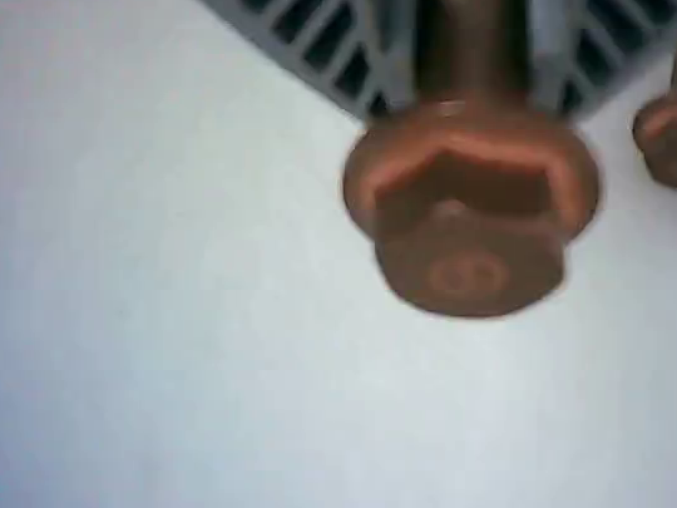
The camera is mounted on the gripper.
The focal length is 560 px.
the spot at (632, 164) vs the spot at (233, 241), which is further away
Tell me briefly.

Looks like the spot at (233, 241).

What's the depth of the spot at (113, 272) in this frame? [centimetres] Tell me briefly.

It's 23.7 cm away.

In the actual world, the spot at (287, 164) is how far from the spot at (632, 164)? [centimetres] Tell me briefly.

My estimate is 11.6 cm.

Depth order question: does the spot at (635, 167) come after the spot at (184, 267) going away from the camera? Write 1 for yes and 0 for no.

0

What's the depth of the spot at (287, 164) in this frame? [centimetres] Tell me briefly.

Roughly 20.8 cm.

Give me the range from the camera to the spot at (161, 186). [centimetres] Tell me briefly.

It's about 22.1 cm away.

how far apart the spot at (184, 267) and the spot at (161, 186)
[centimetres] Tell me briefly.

~3.4 cm

